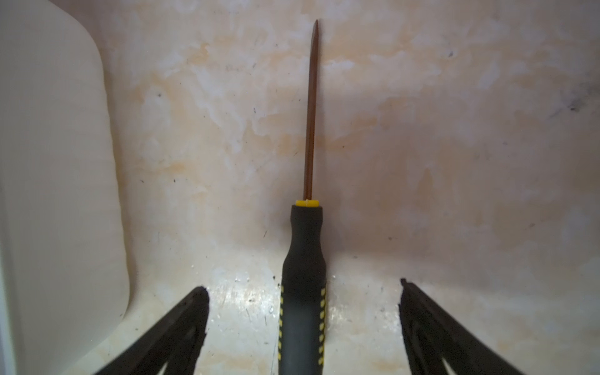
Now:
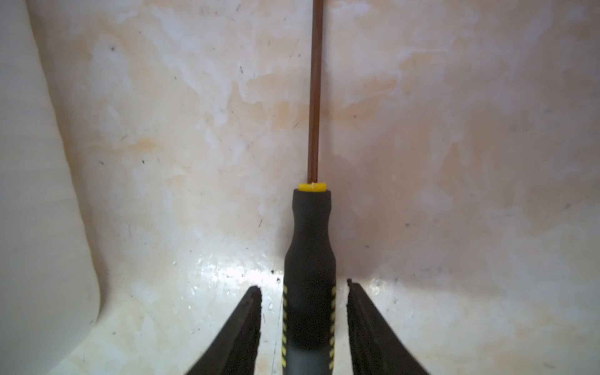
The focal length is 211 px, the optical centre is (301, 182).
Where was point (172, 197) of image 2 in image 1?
[195, 210]
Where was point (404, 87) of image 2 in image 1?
[383, 124]
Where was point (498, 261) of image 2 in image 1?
[473, 274]
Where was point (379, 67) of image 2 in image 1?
[362, 108]
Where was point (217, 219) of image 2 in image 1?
[230, 229]
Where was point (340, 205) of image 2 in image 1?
[332, 220]
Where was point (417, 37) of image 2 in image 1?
[391, 86]
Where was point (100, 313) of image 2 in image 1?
[128, 309]
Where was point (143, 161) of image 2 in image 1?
[174, 180]
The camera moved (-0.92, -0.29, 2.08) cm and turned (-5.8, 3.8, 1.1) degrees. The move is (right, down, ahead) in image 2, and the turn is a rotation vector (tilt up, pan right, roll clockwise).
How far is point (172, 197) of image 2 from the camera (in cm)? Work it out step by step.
Match in image 1: (195, 210)
Lens distortion: small
With the camera's turn undone = (195, 210) rotated by (5.8, -3.8, -1.1) degrees = (178, 191)
Shift in x = 178 - 172 = 6 px, too small to triangulate
Depth ≈ 11.3 cm
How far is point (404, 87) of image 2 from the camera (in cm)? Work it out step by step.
Match in image 1: (383, 124)
Lens distortion: small
With the camera's turn undone = (383, 124) rotated by (5.8, -3.8, -1.1) degrees = (368, 100)
Shift in x = 368 - 404 = -36 px
Pixels from centre = 368 - 301 = 67 px
Depth = (focal length · move right - pixels from centre · move ahead) / shift = (211 · (-0.92) - 67 · 2.08) / (-36) = (-194.12 - 139.36) / (-36) = -333.48 / (-36) = 9.3 cm
